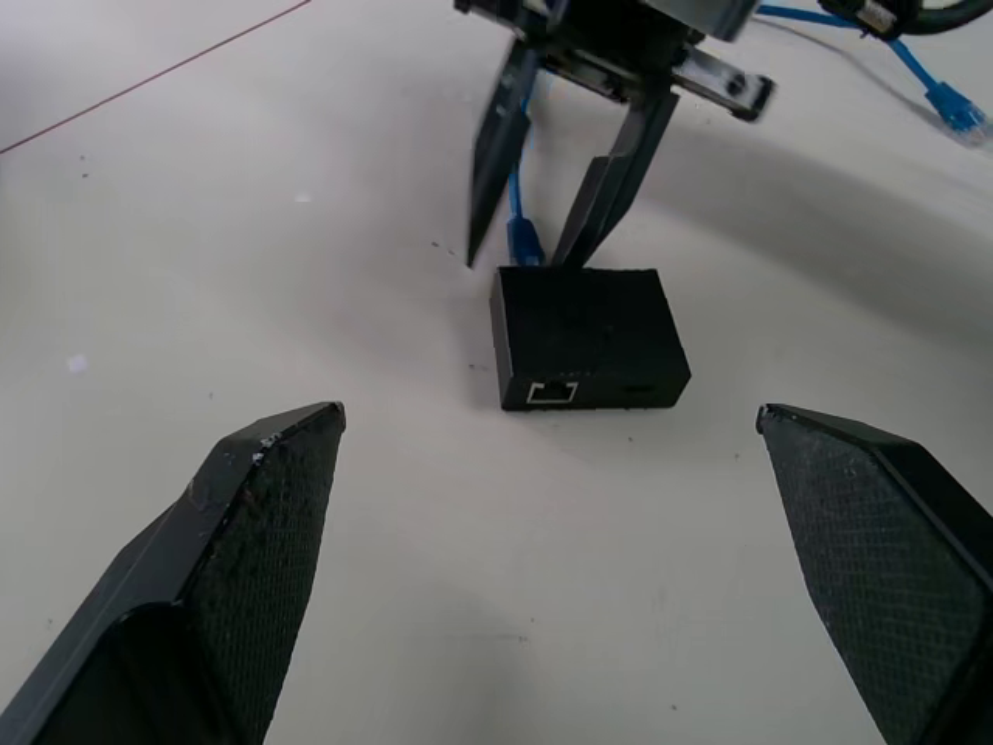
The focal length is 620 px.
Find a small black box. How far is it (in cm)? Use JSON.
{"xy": [584, 337], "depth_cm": 18.0}
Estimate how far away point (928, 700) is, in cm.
6.2
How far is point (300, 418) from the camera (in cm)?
8.7
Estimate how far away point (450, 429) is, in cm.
17.8
